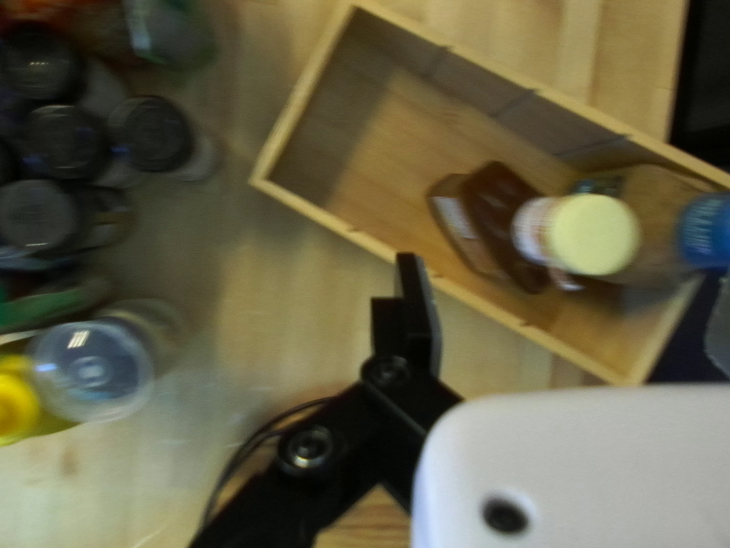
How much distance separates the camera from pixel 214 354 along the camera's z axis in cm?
42.9

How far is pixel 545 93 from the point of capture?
0.336 m

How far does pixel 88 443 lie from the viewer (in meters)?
0.427

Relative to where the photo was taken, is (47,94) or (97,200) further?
(97,200)

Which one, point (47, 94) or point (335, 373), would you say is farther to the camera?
point (335, 373)

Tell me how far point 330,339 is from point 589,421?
0.367 meters

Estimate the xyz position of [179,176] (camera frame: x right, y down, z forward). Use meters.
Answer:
(-0.120, -0.063, 0.343)

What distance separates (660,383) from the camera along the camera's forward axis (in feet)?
2.122

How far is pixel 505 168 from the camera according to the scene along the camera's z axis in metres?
0.314

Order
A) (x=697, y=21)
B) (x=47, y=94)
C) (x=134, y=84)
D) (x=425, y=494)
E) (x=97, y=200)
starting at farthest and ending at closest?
(x=697, y=21) > (x=134, y=84) > (x=97, y=200) > (x=47, y=94) > (x=425, y=494)

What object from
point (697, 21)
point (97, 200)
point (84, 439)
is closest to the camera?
point (97, 200)

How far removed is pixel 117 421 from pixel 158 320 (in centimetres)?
11.6

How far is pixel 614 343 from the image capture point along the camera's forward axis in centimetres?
36.9

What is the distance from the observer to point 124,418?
1.403 ft

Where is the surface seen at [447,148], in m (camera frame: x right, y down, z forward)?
(0.065, -0.099, 0.420)

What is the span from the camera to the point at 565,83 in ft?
1.422

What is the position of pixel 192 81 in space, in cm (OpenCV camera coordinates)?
(-13.1, -14.6, 40.4)

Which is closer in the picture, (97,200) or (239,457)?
(97,200)

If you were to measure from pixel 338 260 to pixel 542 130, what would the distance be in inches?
7.13

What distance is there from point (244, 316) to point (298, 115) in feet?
0.541

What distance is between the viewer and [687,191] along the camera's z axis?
0.291 m

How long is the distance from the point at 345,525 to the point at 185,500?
0.133 metres

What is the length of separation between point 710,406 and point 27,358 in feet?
1.051
